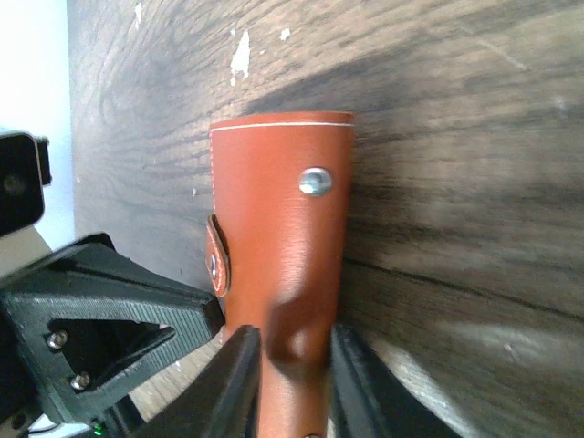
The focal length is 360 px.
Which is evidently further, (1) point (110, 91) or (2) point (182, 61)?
(1) point (110, 91)

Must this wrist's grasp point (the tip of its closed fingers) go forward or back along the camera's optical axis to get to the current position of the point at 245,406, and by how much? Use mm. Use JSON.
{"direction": "back", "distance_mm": 38}

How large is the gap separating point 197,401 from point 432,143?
0.250ft

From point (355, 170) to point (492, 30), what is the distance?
0.155 ft

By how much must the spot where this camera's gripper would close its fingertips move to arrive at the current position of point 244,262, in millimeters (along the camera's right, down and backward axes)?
(-14, -22, -3)

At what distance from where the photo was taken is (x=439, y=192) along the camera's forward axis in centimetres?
8.7

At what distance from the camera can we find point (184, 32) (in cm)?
20.0

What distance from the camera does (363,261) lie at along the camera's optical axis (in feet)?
0.35

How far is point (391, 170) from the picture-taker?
3.83 inches

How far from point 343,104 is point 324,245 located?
0.05 meters

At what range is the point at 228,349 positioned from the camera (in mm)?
76

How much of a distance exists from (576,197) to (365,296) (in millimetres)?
58

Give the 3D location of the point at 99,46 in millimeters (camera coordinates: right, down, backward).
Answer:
(-201, -182, -371)

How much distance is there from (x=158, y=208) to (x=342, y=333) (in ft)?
0.64

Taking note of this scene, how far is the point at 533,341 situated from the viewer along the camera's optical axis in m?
0.07

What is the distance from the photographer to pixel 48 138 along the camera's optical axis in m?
0.58

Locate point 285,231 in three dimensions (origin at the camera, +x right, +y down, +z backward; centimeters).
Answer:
(-0.1, 0.3, -8.7)

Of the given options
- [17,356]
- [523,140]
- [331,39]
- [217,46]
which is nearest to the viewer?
[523,140]

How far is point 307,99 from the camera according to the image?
0.12m

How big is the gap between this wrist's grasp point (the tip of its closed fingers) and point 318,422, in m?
0.02

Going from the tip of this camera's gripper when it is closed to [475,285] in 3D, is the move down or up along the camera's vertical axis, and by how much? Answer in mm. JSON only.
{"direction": "up", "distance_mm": 19}

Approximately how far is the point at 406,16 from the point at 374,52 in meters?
0.01

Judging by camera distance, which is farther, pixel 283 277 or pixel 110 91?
pixel 110 91

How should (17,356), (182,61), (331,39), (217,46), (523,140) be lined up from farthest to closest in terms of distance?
(182,61) > (217,46) > (17,356) > (331,39) > (523,140)

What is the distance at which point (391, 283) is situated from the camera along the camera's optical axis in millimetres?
99

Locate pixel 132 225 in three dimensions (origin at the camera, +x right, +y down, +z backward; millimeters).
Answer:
(-133, 6, -299)

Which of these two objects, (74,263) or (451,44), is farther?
(74,263)
